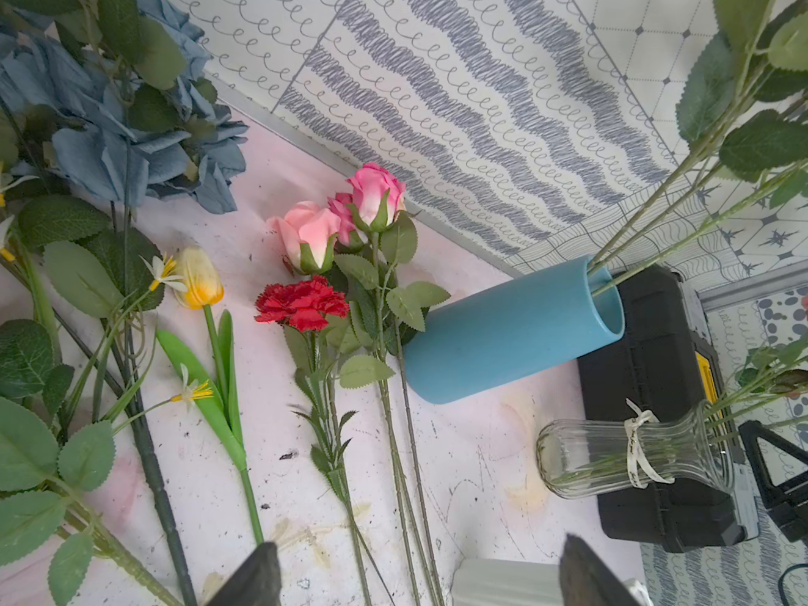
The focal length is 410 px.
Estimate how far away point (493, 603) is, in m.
0.384
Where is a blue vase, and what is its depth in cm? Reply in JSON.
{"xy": [537, 321], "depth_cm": 34.4}
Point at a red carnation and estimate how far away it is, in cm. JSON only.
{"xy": [297, 303], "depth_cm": 31.8}
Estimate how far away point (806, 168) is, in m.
0.309
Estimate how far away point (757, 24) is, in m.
0.220
